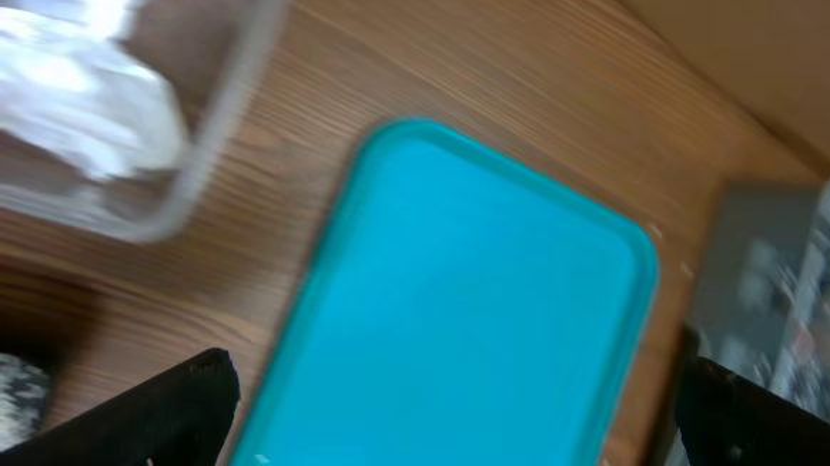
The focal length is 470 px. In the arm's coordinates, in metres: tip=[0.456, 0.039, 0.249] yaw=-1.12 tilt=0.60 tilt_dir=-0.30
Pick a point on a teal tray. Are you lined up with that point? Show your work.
Teal tray: pixel (454, 352)
Going straight down, the gripper lands at: (302, 247)
Gap right in the picture: about 0.117 m
Gap up in the picture: about -0.089 m
Picture right, in the arm's axes = (cos(yaw), sin(yaw)) = (cos(-1.12), sin(-1.12)) = (0.436, -0.900)
Picture up, in the arm's axes = (-sin(yaw), cos(yaw)) = (0.900, 0.436)
Move = gap right * picture right + gap up * picture up = 0.117 * (0.436, -0.900) + (-0.089) * (0.900, 0.436) = (-0.029, -0.144) m
Goal = tip + move = (0.456, 0.039) + (-0.029, -0.144) = (0.427, -0.105) m
Length of the move = sqrt((-0.029)^2 + (-0.144)^2) = 0.147 m
Lined up (within 0.02 m)? 0.147 >= 0.02, so no
